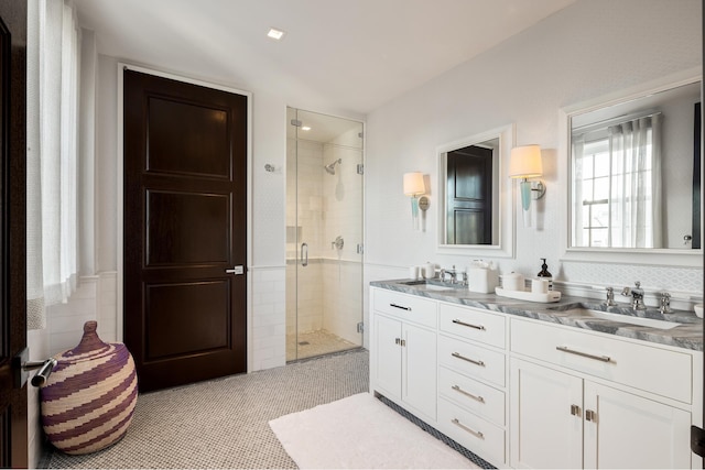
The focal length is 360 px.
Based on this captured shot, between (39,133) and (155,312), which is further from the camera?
(155,312)

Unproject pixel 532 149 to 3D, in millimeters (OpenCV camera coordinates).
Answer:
(1129, -539, 2256)

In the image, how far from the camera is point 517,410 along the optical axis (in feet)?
6.00

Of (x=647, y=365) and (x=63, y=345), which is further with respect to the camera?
(x=63, y=345)

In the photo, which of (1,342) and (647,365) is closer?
(1,342)

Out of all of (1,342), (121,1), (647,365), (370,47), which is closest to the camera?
(1,342)

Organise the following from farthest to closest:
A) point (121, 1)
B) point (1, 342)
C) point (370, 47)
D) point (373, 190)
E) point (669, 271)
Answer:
point (373, 190)
point (370, 47)
point (121, 1)
point (669, 271)
point (1, 342)

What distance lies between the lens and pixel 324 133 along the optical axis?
3.90m

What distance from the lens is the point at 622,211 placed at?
1940mm

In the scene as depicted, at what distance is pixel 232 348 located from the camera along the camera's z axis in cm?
329

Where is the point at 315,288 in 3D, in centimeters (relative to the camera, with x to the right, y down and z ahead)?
(-40, 58, 388)

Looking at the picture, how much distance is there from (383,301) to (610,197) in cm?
161

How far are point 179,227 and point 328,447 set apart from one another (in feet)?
6.80

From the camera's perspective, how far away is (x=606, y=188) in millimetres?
2010

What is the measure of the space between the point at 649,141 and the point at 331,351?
3.22 metres

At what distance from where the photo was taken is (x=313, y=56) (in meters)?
2.78

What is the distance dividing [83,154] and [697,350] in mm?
3523

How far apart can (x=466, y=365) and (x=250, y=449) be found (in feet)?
4.51

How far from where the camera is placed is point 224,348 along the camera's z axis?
10.6 ft

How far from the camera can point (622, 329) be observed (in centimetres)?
146

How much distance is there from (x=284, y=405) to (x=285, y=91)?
108 inches

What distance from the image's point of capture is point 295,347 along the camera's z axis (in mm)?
3701

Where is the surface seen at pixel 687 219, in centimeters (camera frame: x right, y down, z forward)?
(160, -7, 172)
